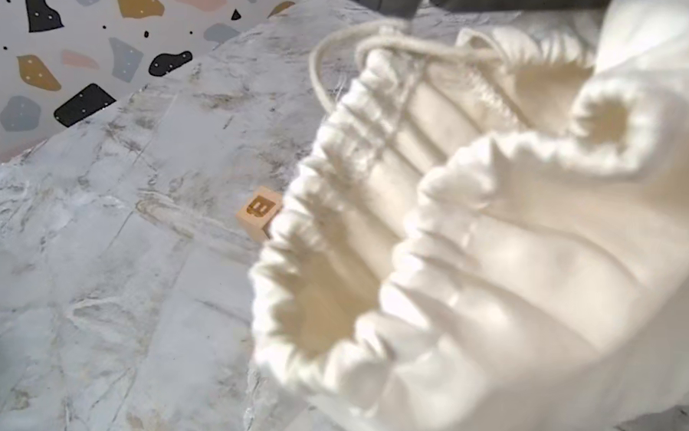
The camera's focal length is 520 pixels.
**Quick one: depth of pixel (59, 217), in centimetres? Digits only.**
51.2

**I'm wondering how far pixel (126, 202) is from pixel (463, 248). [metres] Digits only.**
0.437

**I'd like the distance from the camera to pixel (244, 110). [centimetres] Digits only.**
53.0

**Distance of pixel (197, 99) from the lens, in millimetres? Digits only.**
567

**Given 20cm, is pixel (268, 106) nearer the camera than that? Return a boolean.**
false

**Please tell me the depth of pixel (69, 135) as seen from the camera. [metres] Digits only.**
0.591

